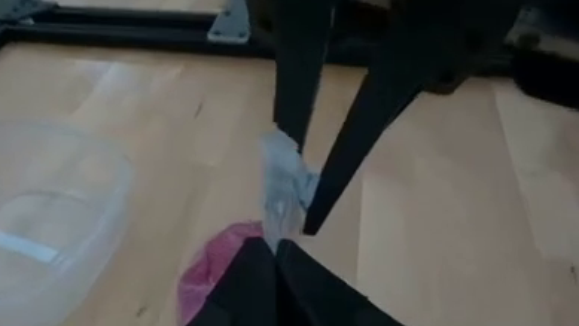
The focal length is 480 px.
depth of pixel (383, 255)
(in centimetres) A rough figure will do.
37cm.
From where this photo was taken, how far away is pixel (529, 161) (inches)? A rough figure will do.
18in.
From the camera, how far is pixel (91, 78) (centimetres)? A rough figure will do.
55cm.
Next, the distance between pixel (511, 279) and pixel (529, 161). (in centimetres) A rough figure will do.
14cm.
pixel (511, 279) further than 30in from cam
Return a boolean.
False
